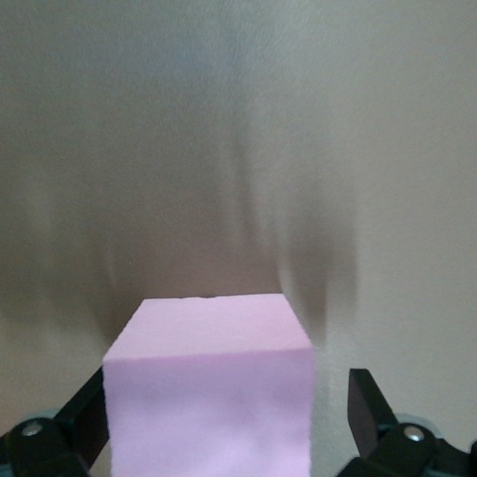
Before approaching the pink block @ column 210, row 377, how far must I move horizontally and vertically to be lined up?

Left: 0.4 centimeters, up: 2.9 centimeters

